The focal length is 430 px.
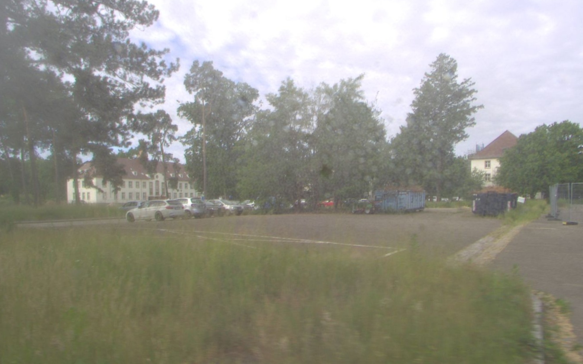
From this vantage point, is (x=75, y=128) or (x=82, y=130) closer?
(x=75, y=128)

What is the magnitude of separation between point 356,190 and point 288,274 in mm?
26557

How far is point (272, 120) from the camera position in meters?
33.1

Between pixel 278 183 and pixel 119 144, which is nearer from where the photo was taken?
pixel 119 144

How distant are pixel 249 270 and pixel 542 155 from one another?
77995 mm

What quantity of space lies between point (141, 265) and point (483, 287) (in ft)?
15.4

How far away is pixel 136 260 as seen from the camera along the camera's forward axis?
5.83 meters

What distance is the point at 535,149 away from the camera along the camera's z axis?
68567mm

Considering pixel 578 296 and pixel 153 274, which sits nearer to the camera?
pixel 153 274

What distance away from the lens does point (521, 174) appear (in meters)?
67.4

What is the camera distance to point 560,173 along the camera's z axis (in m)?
78.2

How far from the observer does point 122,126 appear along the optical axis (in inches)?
826

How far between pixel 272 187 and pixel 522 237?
770 inches

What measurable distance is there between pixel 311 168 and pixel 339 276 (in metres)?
25.2

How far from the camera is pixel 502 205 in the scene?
28372 mm

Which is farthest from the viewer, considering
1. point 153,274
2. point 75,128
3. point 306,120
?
point 306,120

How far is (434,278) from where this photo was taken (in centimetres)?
609

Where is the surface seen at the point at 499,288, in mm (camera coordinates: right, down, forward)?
(2776, 1366, 5607)

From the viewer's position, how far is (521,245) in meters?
12.8

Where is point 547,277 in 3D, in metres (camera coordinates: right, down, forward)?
(4.76, 1.71, 7.84)

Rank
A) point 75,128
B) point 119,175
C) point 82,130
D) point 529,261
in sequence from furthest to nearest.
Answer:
point 119,175
point 82,130
point 75,128
point 529,261

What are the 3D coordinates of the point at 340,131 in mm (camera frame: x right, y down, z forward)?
(3573, -3499, 31224)

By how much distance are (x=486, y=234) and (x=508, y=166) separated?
6102 cm
